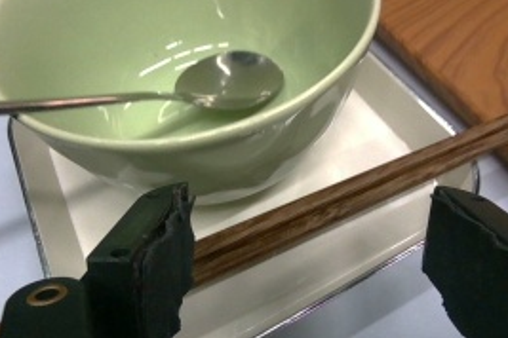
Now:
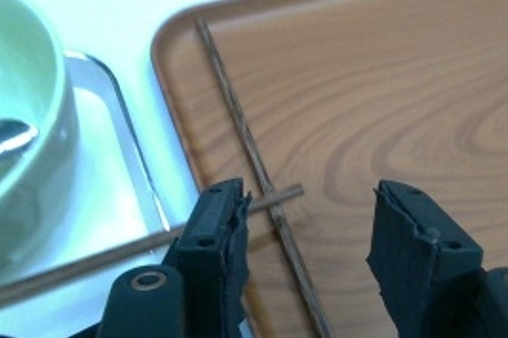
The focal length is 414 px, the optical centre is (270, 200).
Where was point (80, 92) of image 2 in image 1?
hidden
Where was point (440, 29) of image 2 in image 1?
out of view
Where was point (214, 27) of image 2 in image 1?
out of view
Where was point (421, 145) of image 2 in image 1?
out of view
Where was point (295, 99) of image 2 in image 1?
[483, 6]
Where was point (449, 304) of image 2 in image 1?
on the gripper
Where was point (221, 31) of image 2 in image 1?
out of view
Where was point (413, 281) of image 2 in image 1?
on the gripper
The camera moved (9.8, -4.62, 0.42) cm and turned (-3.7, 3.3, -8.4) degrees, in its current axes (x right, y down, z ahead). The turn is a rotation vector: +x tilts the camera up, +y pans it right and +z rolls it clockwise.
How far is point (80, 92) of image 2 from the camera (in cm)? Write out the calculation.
Same point in image 1: hidden, so can't triangulate
Depth: about 20.2 cm
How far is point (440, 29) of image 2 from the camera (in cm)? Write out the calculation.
Same point in image 1: out of view, so can't triangulate
Depth: about 23.2 cm
